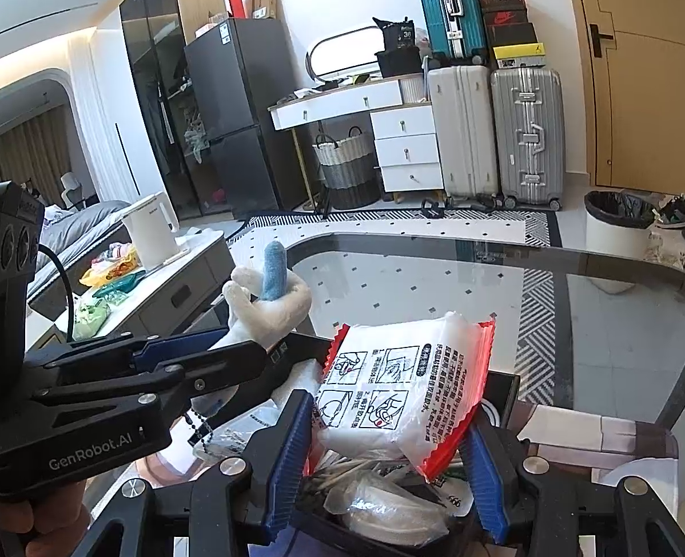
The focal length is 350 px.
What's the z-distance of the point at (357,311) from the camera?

Around 42.3 cm.

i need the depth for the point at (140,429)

Roughly 9.6 cm from the viewpoint.

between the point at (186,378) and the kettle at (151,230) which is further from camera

The kettle at (151,230) is the more distant one.

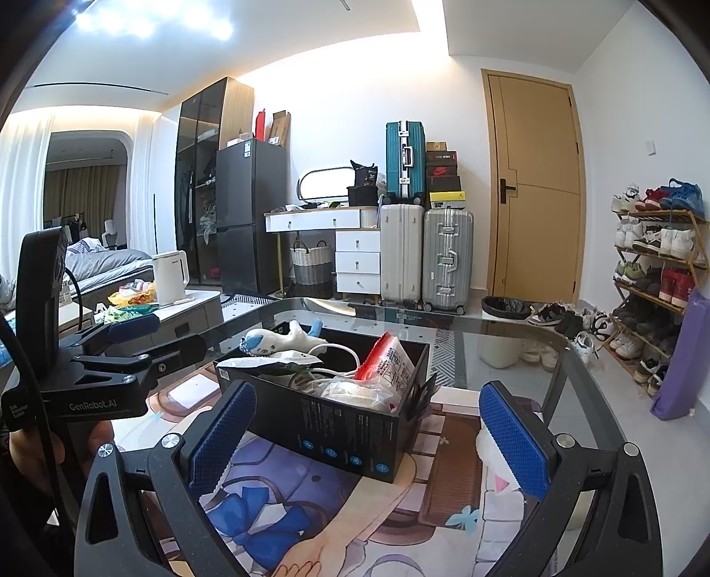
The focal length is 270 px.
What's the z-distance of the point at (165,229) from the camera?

Around 251.5 cm.

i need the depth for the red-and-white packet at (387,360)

Roughly 21.3 cm from the viewpoint.

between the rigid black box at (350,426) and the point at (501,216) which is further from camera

The point at (501,216) is the more distant one.

